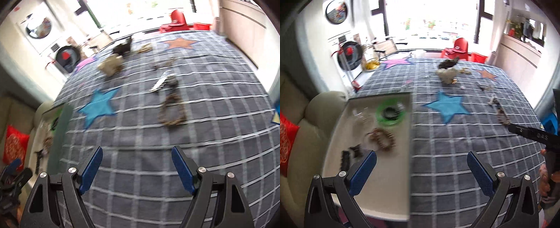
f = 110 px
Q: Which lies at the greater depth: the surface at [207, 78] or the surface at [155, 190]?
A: the surface at [207, 78]
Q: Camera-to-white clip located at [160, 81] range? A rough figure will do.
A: 9 inches
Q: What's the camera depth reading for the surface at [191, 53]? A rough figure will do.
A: 10 inches
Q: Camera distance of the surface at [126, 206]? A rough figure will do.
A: 5 inches
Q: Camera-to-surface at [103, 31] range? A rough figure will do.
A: 54 inches
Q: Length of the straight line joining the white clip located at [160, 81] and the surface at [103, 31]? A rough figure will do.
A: 73 inches
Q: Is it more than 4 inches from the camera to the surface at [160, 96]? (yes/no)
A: yes
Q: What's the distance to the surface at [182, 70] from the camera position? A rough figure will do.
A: 9 inches
